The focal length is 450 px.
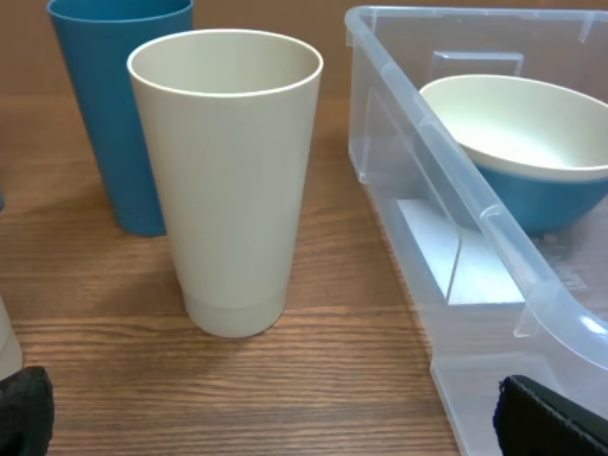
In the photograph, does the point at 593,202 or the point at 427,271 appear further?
the point at 593,202

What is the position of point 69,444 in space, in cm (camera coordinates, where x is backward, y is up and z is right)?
(-22.7, -11.3, -12.2)

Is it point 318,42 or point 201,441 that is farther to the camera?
point 318,42

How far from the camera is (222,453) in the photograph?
0.230m

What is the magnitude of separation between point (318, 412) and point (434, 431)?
6.3 cm

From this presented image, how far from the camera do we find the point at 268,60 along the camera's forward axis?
23.9cm

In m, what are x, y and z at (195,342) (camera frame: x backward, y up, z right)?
(-0.282, -0.072, -0.069)

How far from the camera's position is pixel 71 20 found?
250mm

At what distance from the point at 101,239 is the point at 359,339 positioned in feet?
0.705

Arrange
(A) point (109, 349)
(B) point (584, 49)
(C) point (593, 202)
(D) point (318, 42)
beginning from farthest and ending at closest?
1. (D) point (318, 42)
2. (B) point (584, 49)
3. (C) point (593, 202)
4. (A) point (109, 349)

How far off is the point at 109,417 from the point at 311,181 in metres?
0.269

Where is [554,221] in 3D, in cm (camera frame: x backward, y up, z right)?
(-34.8, 0.5, 18.7)

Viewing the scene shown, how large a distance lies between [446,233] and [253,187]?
0.361 feet

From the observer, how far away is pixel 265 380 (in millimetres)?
266

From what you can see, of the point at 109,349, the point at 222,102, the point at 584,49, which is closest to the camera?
the point at 222,102

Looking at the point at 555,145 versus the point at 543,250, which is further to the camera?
the point at 555,145

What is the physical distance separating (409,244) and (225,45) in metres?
0.176

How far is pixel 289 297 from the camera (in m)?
0.318

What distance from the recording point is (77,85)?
28.5 cm

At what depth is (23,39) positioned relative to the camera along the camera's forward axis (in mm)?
514

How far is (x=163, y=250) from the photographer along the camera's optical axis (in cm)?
34.7

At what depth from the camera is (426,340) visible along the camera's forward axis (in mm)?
297

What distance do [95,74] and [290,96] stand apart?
0.496 feet
